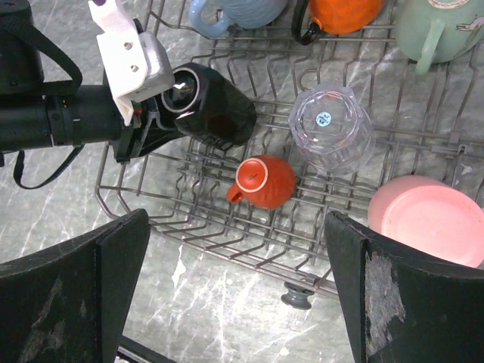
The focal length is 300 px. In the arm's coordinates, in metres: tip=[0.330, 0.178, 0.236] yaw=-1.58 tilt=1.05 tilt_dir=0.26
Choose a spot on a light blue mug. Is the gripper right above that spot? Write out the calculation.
Light blue mug: at (251, 14)
Where the gripper would land: (325, 213)
Offset right in the picture ≈ -0.075 m
Offset up in the picture ≈ 0.244 m
Picture right, in the arm's axes = (cos(yaw), sin(yaw)) = (cos(-1.58), sin(-1.58)) = (-0.009, -1.000)
Picture up, in the arm's axes = (-sin(yaw), cos(yaw)) = (1.000, -0.009)
Move = offset right · picture right + offset up · picture up = -0.075 · (-0.009, -1.000) + 0.244 · (1.000, -0.009) = (0.245, 0.073) m
New position = tip + move = (0.330, 0.178) + (0.245, 0.073) = (0.575, 0.251) m
Length of the move = √(0.245² + 0.073²) = 0.256 m
Lined up (within 0.02 m)? 0.256 ≥ 0.02, so no
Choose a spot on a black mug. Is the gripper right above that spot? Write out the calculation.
Black mug: at (212, 111)
Where the gripper would land: (325, 213)
Offset right in the picture ≈ -0.092 m
Offset up in the picture ≈ 0.103 m
Picture right, in the arm's axes = (cos(yaw), sin(yaw)) = (cos(-1.58), sin(-1.58)) = (-0.009, -1.000)
Picture up, in the arm's axes = (-sin(yaw), cos(yaw)) = (1.000, -0.009)
Move = offset right · picture right + offset up · picture up = -0.092 · (-0.009, -1.000) + 0.103 · (1.000, -0.009) = (0.104, 0.091) m
New position = tip + move = (0.330, 0.178) + (0.104, 0.091) = (0.434, 0.269) m
Length of the move = √(0.104² + 0.091²) = 0.138 m
Lined up (within 0.02 m)? 0.138 ≥ 0.02, so no
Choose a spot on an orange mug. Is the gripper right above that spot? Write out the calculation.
Orange mug: at (265, 177)
Where the gripper would land: (325, 213)
Offset right in the picture ≈ -0.049 m
Offset up in the picture ≈ 0.038 m
Picture right, in the arm's axes = (cos(yaw), sin(yaw)) = (cos(-1.58), sin(-1.58)) = (-0.009, -1.000)
Picture up, in the arm's axes = (-sin(yaw), cos(yaw)) = (1.000, -0.009)
Move = offset right · picture right + offset up · picture up = -0.049 · (-0.009, -1.000) + 0.038 · (1.000, -0.009) = (0.038, 0.049) m
New position = tip + move = (0.330, 0.178) + (0.038, 0.049) = (0.368, 0.227) m
Length of the move = √(0.038² + 0.049²) = 0.062 m
Lined up (within 0.02 m)? 0.062 ≥ 0.02, so no
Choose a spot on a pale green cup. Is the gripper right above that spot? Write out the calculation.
Pale green cup: at (435, 30)
Where the gripper would land: (325, 213)
Offset right in the picture ≈ 0.114 m
Offset up in the picture ≈ 0.167 m
Picture right, in the arm's axes = (cos(yaw), sin(yaw)) = (cos(-1.58), sin(-1.58)) = (-0.009, -1.000)
Picture up, in the arm's axes = (-sin(yaw), cos(yaw)) = (1.000, -0.009)
Move = offset right · picture right + offset up · picture up = 0.114 · (-0.009, -1.000) + 0.167 · (1.000, -0.009) = (0.166, -0.116) m
New position = tip + move = (0.330, 0.178) + (0.166, -0.116) = (0.496, 0.062) m
Length of the move = √(0.166² + (-0.116)²) = 0.203 m
Lined up (within 0.02 m)? 0.203 ≥ 0.02, so no
